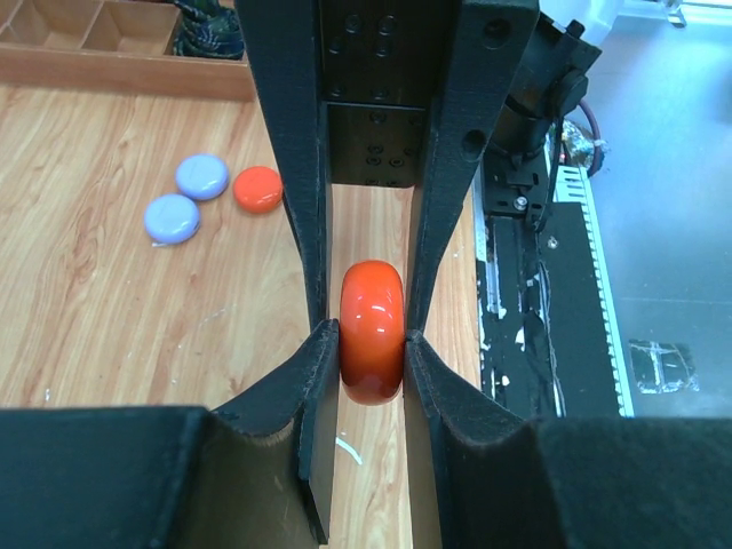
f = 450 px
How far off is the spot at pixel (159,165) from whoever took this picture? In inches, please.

Estimated at 18.0 in.

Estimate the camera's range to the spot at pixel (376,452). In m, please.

I'd estimate 0.350 m.

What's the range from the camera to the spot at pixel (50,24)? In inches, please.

The spot at pixel (50,24) sits about 20.4 in away.

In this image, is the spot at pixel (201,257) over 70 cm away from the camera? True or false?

false

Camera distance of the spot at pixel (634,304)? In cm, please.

Approximately 41.9 cm.

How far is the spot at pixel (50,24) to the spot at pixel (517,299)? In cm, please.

Straight line: 61.2 cm.

